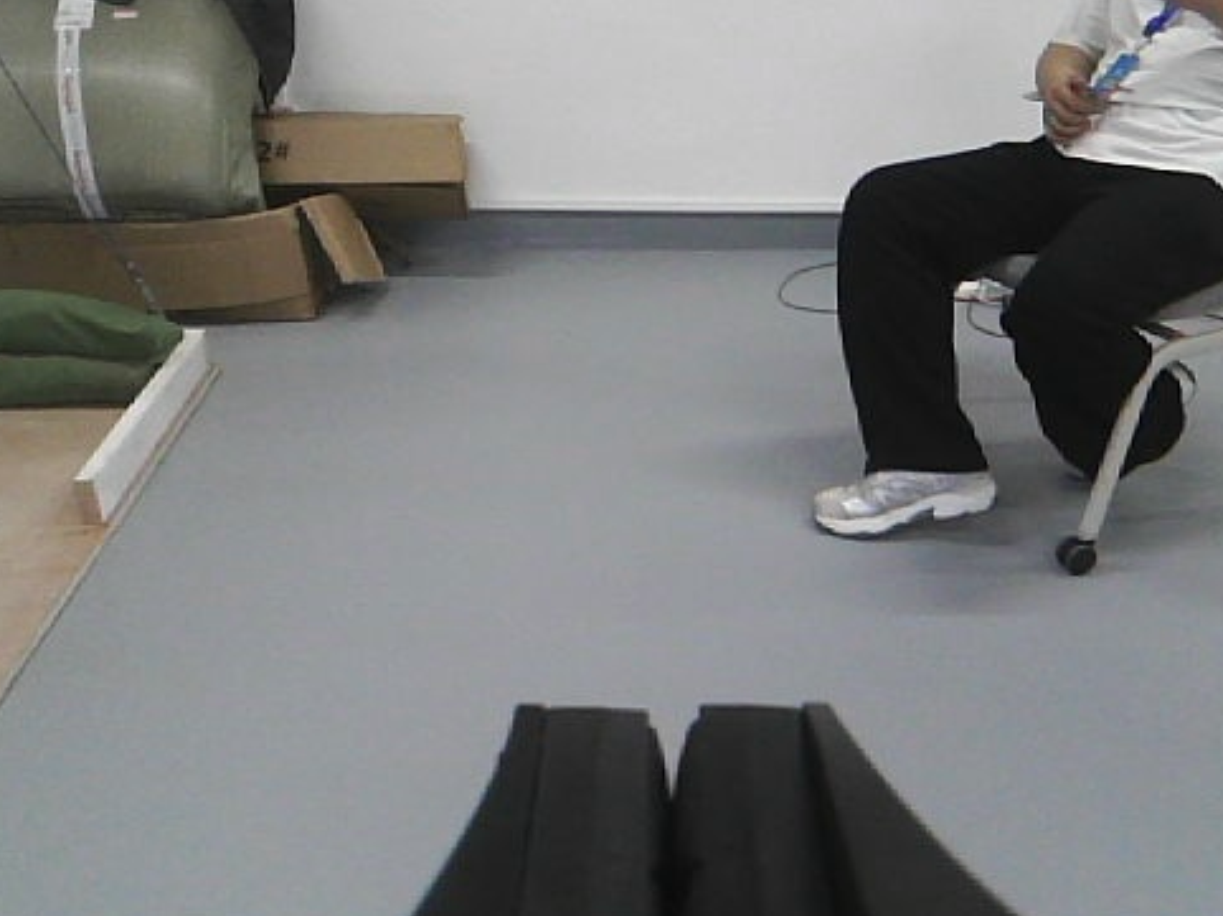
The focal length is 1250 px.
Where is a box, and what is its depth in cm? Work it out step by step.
Position in the image: (394, 163)
Edges: (361, 112), (361, 214)
Span in the image = 214 - 112 = 102 px
Real span: about 23.3 cm
Depth = focal length * real span / span in the image = 1250 * 23.3 / 102 = 285.5 cm
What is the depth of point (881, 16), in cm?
309.0
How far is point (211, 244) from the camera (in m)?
2.665
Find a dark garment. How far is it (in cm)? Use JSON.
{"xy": [1125, 239], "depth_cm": 173.8}
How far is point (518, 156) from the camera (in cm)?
322.1
